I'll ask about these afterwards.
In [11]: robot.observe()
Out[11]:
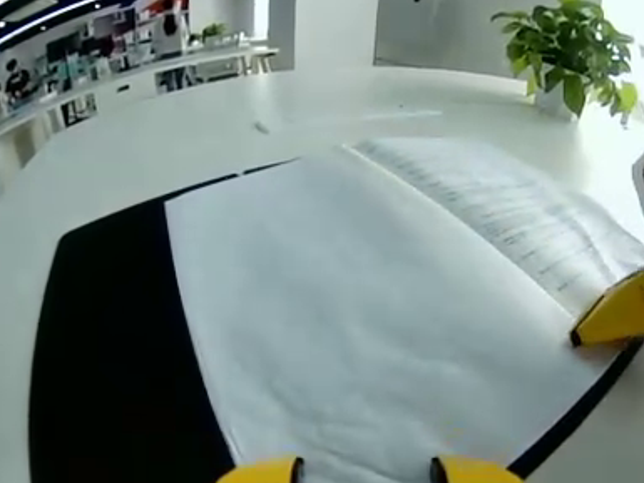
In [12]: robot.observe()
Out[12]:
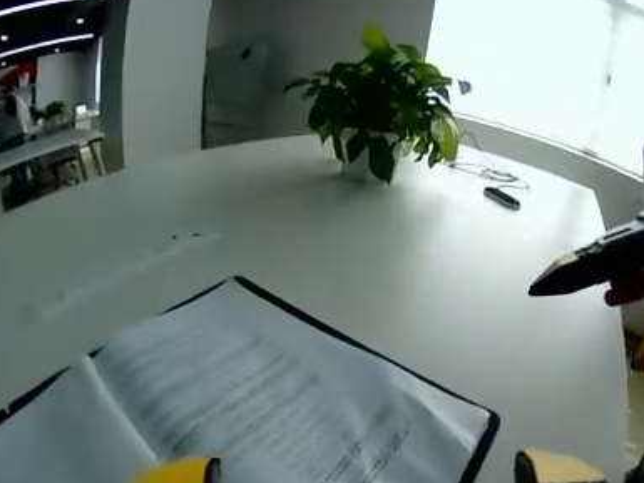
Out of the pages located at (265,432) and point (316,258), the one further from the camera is point (316,258).
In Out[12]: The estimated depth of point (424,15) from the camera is 2.11 m.
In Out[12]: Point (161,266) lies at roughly 0.42 m from the camera.
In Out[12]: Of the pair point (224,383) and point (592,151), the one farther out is point (592,151).
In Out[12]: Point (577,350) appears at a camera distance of 0.31 m.
